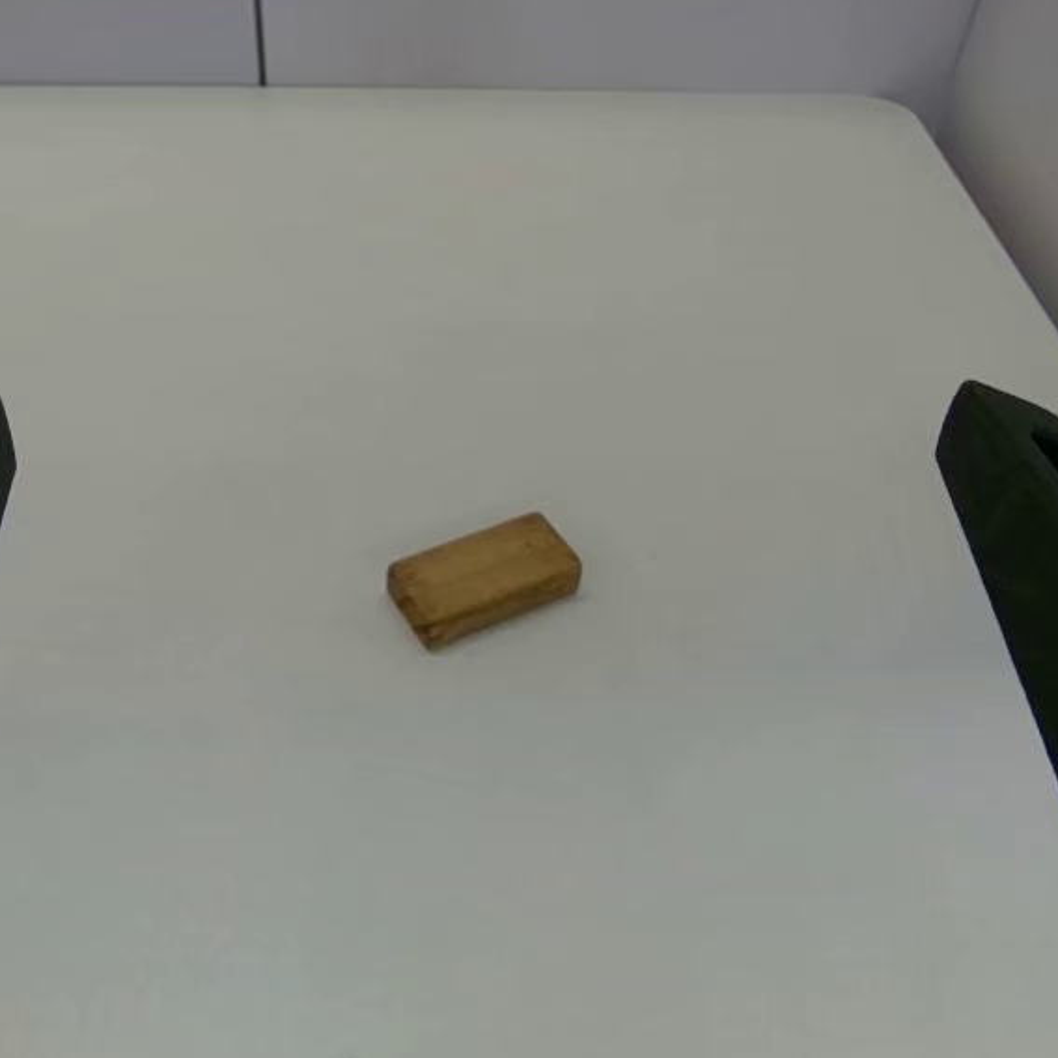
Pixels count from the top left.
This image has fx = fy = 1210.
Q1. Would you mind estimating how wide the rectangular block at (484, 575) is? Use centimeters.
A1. Close to 3.3 centimeters.

